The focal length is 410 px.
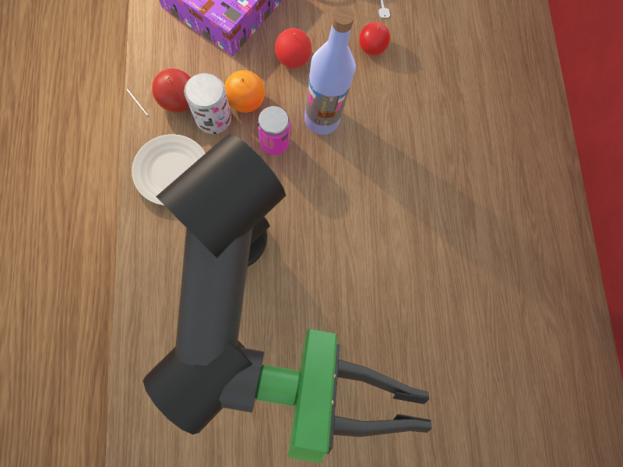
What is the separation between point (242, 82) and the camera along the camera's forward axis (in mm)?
793

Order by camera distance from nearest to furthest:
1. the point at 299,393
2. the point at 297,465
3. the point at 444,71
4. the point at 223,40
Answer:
the point at 299,393, the point at 297,465, the point at 223,40, the point at 444,71

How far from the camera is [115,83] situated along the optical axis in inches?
59.02

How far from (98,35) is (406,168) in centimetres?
135.1

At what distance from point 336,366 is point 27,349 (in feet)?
3.965

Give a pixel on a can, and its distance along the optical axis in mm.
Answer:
(208, 103), 741 mm

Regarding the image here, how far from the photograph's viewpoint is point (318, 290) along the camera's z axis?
31.28 inches

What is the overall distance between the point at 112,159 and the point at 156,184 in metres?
0.759

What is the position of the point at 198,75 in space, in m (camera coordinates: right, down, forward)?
(-0.207, -0.290, 0.751)

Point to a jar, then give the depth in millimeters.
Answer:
(274,130), 749 millimeters

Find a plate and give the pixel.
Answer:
(163, 163)

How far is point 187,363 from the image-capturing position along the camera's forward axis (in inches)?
18.72

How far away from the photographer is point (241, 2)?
829 mm

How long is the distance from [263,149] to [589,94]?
69.7 centimetres

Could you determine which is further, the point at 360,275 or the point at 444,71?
the point at 444,71

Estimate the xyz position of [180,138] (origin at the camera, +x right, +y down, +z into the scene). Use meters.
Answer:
(-0.264, -0.190, 0.821)

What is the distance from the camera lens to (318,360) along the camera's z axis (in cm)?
52.6

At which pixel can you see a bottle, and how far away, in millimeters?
[330,76], 671 millimeters

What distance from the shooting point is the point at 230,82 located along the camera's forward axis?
2.618ft

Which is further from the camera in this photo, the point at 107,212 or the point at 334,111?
the point at 107,212

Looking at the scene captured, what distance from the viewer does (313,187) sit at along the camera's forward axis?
2.749 feet
